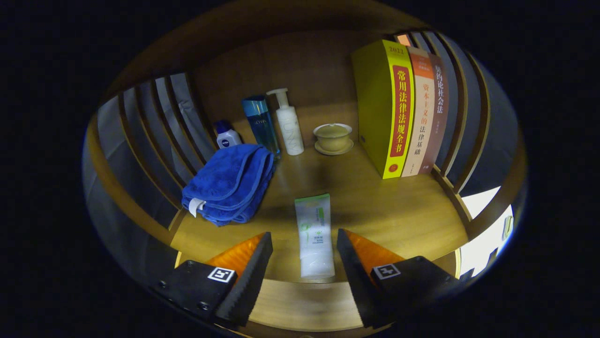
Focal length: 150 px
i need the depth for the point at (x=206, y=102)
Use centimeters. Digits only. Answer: 31.4
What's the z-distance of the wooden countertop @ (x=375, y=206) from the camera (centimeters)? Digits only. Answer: 21.6
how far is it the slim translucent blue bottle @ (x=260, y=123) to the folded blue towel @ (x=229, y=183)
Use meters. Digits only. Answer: 0.170
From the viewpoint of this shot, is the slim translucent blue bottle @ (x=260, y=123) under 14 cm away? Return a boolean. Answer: false
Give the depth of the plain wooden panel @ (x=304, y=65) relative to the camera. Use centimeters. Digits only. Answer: 25.4
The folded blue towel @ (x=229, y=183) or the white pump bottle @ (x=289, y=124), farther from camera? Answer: white pump bottle
